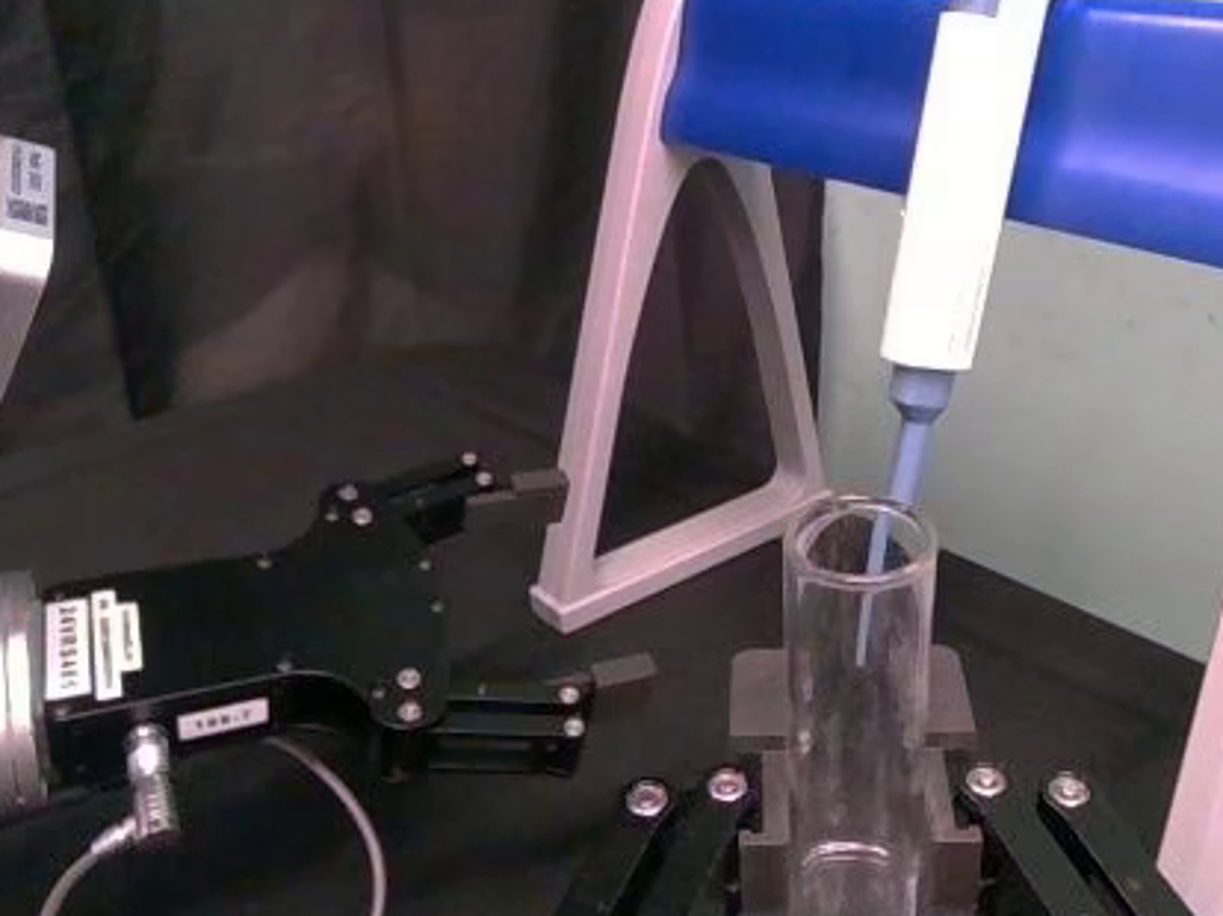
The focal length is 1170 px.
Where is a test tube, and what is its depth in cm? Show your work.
Position in the image: (855, 607)
Edge pixels: (793, 710), (926, 710)
Size in pixels = 926 - 793 = 133 px
Physical size ≈ 1.6 cm
Depth = focal length · physical size / size in pixels = 1170 · 1.6 / 133 = 14.1 cm
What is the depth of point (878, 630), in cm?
13.7
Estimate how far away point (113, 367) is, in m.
0.680
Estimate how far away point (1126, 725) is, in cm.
45.0
